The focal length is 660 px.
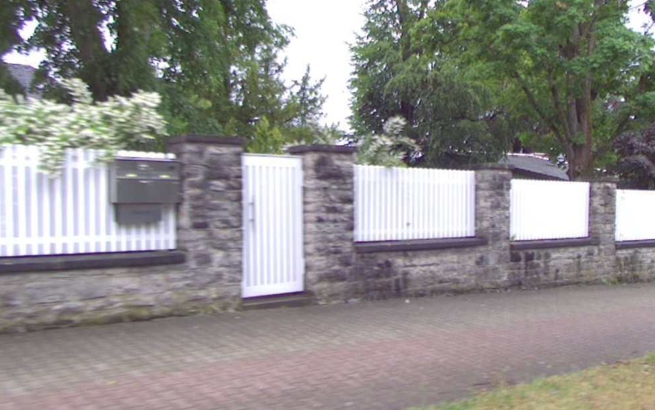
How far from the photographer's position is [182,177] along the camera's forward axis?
759 centimetres

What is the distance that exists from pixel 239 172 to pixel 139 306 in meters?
1.90

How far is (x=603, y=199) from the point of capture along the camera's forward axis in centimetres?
1285

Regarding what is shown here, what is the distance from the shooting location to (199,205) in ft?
24.8

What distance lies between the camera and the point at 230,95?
25883 mm

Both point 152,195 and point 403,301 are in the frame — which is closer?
point 152,195

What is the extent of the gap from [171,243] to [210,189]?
75cm

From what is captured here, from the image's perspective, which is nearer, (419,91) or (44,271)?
(44,271)

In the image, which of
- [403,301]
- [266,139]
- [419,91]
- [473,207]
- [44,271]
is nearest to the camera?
[44,271]

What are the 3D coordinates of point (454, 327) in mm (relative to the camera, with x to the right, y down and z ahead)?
(1459, 1355, 7505)

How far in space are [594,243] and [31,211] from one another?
33.1 feet

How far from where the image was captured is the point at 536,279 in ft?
37.9

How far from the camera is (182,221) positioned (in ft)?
24.9

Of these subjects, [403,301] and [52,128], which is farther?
[403,301]

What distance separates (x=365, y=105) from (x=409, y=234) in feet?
80.3

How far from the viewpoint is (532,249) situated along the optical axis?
11.5 meters

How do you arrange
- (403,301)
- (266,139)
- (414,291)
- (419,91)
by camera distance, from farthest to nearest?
1. (419,91)
2. (266,139)
3. (414,291)
4. (403,301)

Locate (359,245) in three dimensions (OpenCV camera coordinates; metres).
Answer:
(0.45, 0.53, 9.04)

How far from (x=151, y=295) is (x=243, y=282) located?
1.13 meters

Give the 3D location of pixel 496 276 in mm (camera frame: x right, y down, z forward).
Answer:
(2820, 1143, 10892)

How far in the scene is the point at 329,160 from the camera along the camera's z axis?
8.72 metres

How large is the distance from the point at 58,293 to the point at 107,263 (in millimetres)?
544

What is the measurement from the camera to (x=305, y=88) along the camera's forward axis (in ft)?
80.0
